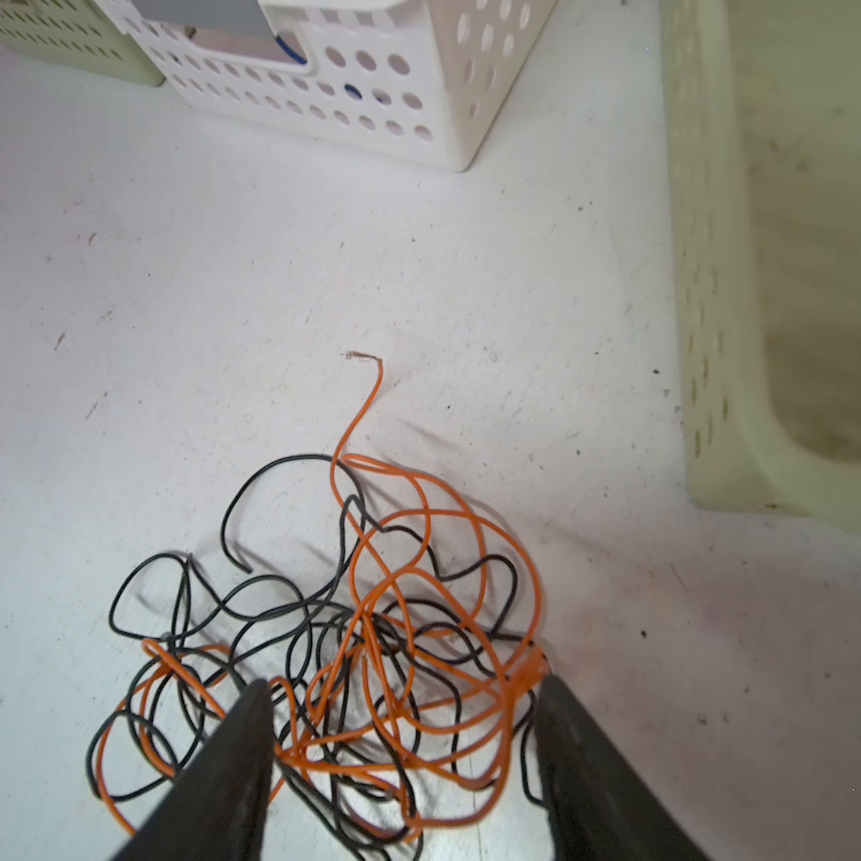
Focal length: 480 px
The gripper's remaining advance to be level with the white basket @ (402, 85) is 153 mm.
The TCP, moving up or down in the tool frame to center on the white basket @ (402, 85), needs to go 114 mm up.
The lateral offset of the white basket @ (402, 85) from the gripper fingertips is 5 mm right.
